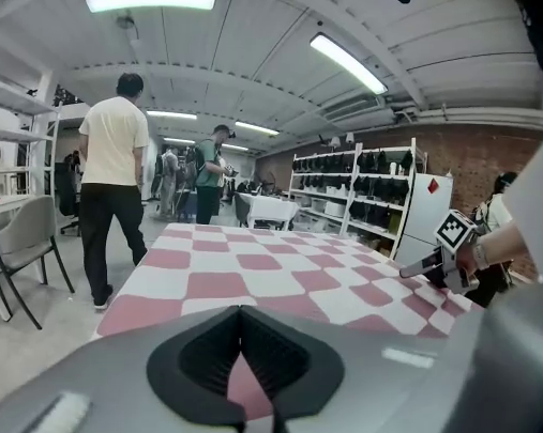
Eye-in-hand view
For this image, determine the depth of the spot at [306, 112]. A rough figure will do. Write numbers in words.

three hundred fifty-one centimetres

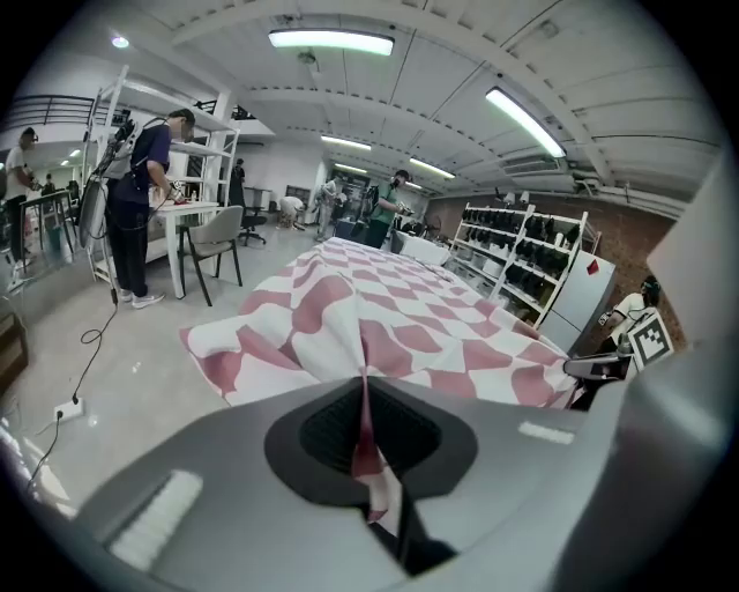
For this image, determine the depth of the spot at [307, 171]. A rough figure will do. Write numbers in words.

four hundred ninety-three centimetres

